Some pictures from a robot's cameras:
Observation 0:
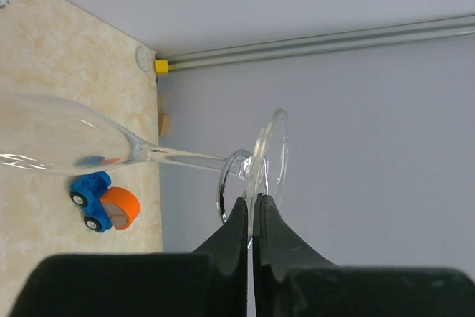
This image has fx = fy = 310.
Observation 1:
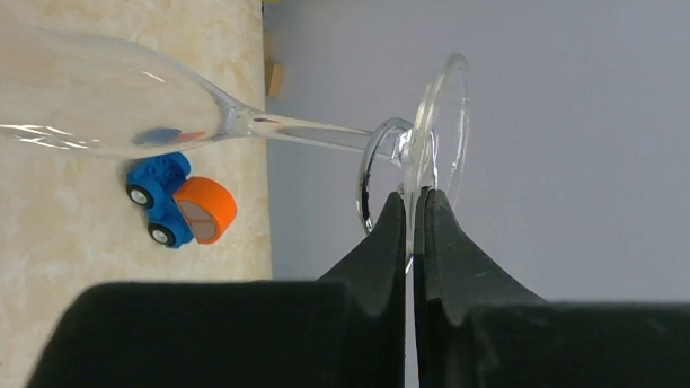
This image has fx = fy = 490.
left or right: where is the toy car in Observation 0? Left.
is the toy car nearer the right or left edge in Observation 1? Left.
